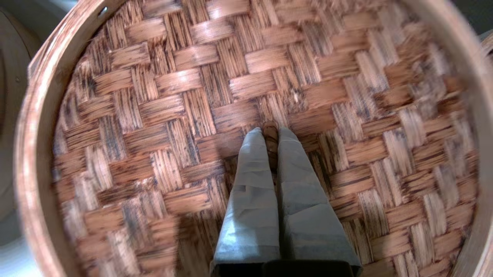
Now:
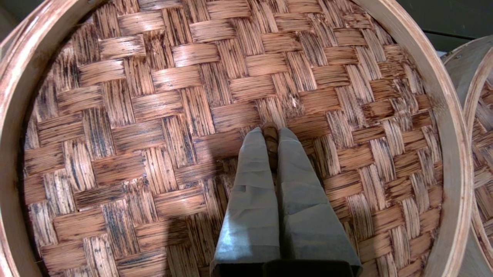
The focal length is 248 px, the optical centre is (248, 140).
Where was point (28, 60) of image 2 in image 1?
[51, 77]
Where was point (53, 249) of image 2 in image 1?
[85, 240]
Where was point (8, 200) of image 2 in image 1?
[46, 198]
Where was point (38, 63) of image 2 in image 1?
[60, 78]
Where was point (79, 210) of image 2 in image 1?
[102, 207]
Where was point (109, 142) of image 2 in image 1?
[122, 146]
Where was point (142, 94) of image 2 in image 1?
[148, 99]
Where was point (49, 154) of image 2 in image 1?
[75, 158]
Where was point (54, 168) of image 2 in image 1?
[79, 170]
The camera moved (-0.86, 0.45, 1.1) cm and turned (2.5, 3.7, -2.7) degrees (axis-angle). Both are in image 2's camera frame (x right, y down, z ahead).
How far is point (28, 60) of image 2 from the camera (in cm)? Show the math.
In image 1: (51, 77)
Lens distortion: small
Without the rotation = (51, 77) rotated by (-2.5, -3.7, 2.7) degrees = (29, 75)
Shift in y = 75 − 60 = 15 px
Pixels from centre = 75 − 140 = -65 px
Depth = (focal length × move down − pixels from centre × move ahead) ÷ shift = (248 × 0.45 − (-65) × 1.1) ÷ 15 = (111.6 − (-71.5)) ÷ 15 = 183.1 ÷ 15 = 12.2 cm
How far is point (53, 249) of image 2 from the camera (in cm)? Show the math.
In image 1: (85, 240)
Lens distortion: small
Without the rotation = (85, 240) rotated by (-2.5, -3.7, 2.7) degrees = (52, 249)
Shift in x = 52 − 53 = -1 px, too small to triangulate
Estimated depth ≈ 12.2 cm
